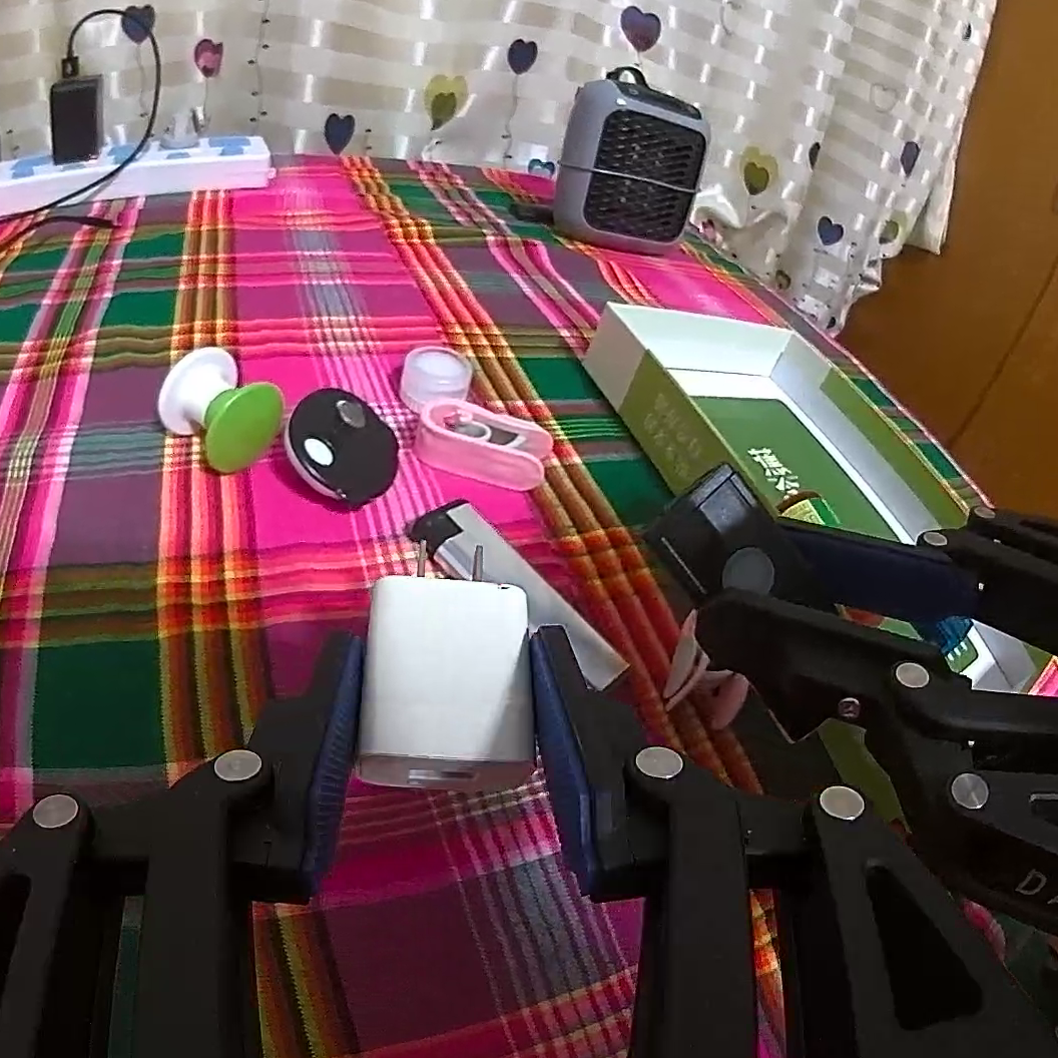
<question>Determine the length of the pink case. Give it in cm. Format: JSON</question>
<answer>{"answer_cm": 4.5}</answer>
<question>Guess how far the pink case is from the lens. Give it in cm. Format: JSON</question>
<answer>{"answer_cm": 21.3}</answer>
